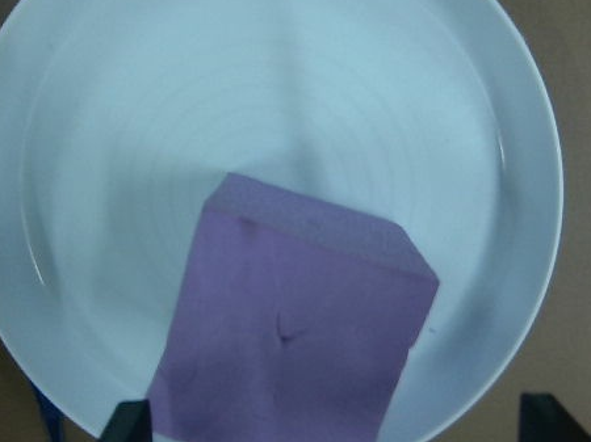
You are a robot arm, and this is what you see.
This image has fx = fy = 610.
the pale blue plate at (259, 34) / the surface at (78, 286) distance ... 0.108 metres
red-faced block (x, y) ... Not in frame
